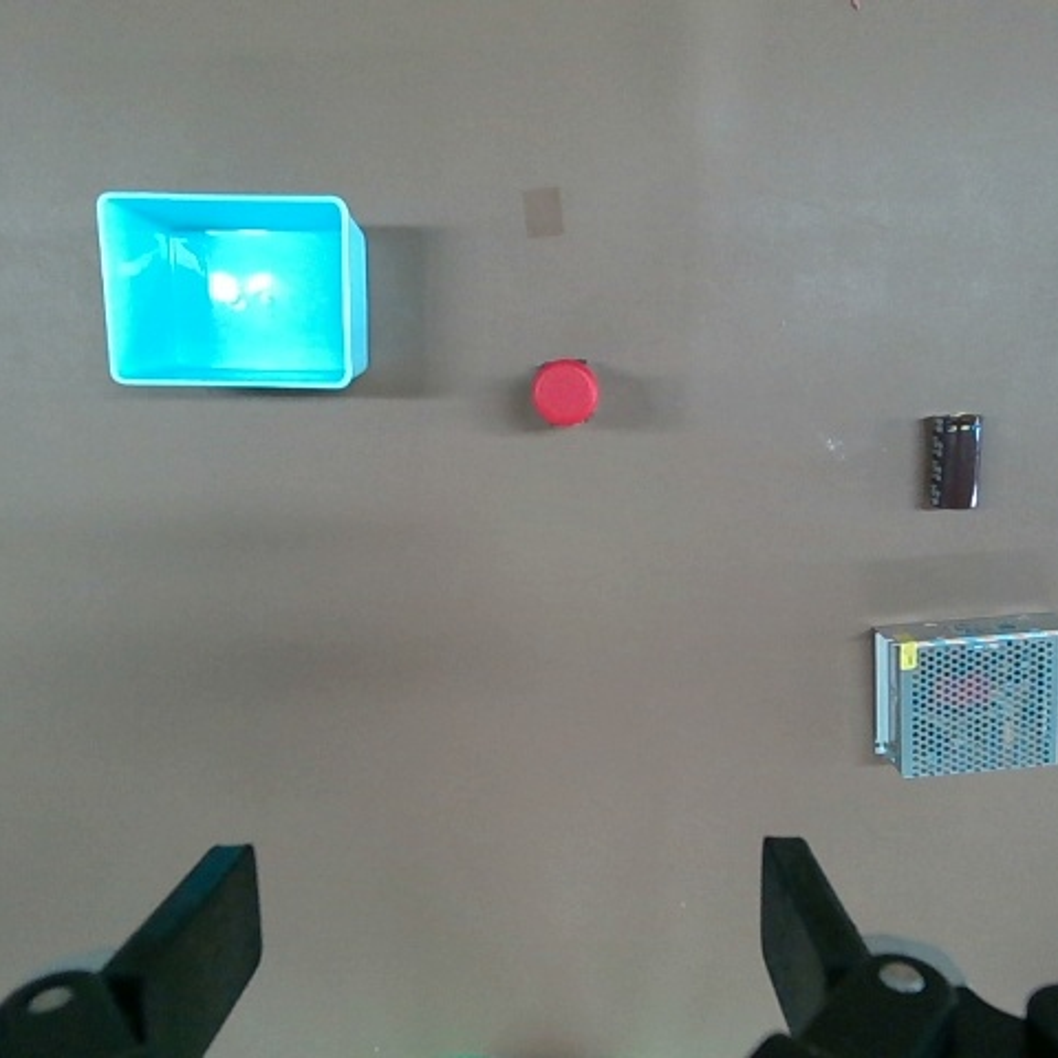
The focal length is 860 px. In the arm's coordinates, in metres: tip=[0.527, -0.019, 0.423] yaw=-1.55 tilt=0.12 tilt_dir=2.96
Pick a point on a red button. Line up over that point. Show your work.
Red button: at (565, 384)
Going straight down, the gripper lands at: (568, 497)
Gap right in the image ≈ 0.002 m
Gap up in the image ≈ 0.080 m
Image right, in the arm's axes = (cos(yaw), sin(yaw)) = (cos(-1.55), sin(-1.55)) = (0.021, -1.000)
Image up, in the arm's axes = (-sin(yaw), cos(yaw)) = (1.000, 0.021)
Move = gap right × image right + gap up × image up = 0.002 × (0.021, -1.000) + 0.080 × (1.000, 0.021) = (0.080, 0.000) m
Target = tip + move = (0.527, -0.019) + (0.080, 0.000) = (0.607, -0.019) m
Length of the move = √(0.080² + 0.000²) = 0.080 m
Lined up before moving (within 0.02 m)? 0.080 ≥ 0.02, so no
